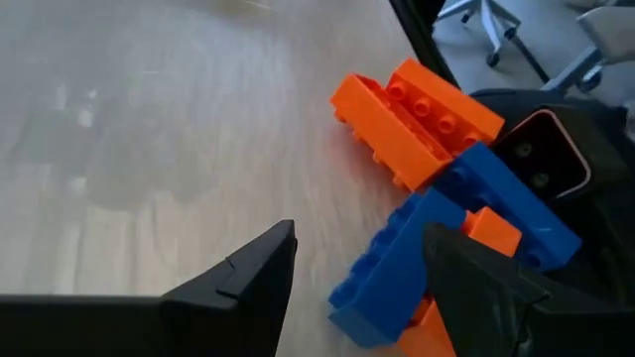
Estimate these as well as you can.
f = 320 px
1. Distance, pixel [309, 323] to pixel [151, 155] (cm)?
10.4 centimetres
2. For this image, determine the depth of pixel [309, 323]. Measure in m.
0.128 metres
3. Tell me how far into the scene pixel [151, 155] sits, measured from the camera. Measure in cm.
14.9 centimetres
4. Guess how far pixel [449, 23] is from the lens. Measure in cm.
196.6 centimetres
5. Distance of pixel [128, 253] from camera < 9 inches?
yes
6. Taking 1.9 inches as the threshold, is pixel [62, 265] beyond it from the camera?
yes
